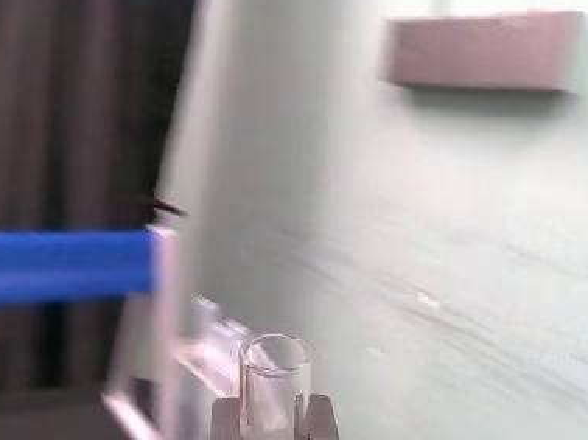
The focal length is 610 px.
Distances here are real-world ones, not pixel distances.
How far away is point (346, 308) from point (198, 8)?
72.6 centimetres

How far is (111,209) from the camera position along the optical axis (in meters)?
1.20

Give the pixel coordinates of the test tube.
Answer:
(276,392)

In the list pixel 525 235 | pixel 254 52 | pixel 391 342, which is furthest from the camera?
pixel 254 52

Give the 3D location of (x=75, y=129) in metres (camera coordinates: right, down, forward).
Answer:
(-0.436, -0.180, 1.180)

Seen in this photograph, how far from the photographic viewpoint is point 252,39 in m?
1.34

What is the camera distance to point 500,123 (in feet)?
2.87

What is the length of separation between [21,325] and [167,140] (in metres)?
0.51

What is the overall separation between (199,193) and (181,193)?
0.04 m

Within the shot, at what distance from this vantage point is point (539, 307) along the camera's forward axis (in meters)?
0.81

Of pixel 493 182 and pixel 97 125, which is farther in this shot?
pixel 97 125

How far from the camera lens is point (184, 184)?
4.631 feet

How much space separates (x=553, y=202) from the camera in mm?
796

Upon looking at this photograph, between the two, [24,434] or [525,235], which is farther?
[525,235]

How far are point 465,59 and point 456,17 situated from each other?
72mm

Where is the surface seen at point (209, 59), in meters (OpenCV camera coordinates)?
(-0.193, -0.363, 1.366)

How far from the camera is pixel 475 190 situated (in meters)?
0.91

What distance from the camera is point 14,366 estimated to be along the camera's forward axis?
118.0 centimetres
